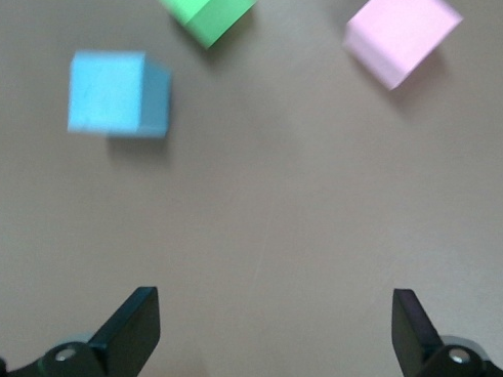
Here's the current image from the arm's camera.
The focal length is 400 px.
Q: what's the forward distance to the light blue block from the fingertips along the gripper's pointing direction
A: 16.7 cm
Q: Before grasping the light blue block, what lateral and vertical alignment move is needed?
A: Left: 13.8 cm and up: 10.6 cm
